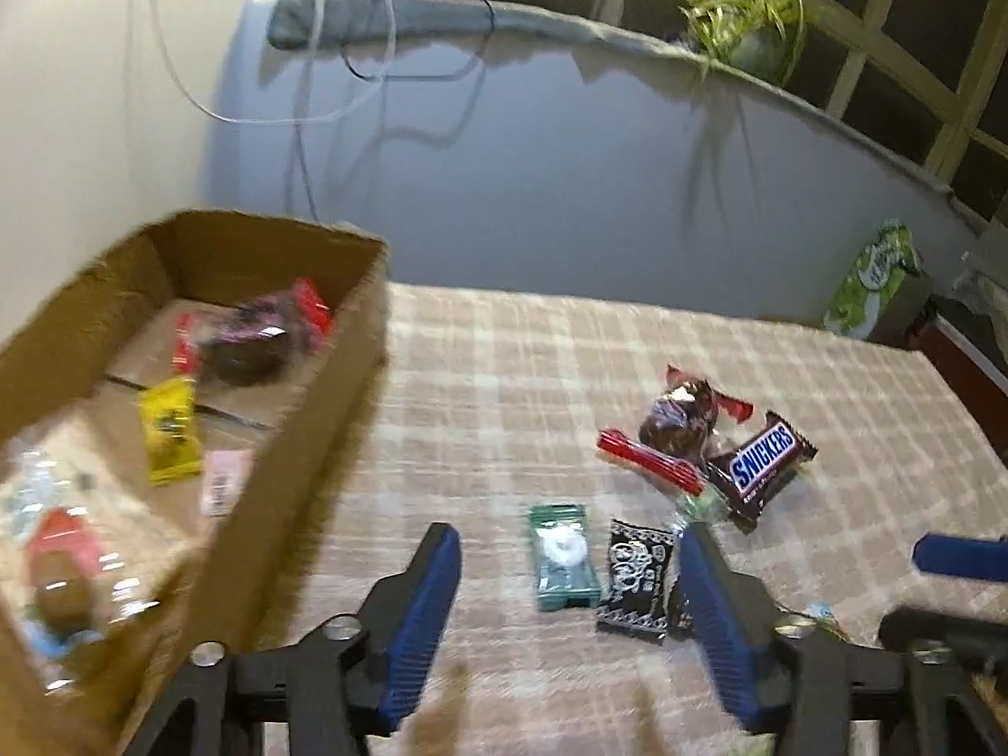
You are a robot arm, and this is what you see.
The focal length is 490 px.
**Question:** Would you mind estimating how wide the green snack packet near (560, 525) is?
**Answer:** My estimate is 2.2 cm.

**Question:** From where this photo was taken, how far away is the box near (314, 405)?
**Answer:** The camera is 15.4 cm from the box near (314, 405).

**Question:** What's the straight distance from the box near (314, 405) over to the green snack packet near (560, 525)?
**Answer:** Estimated: 11.0 cm.

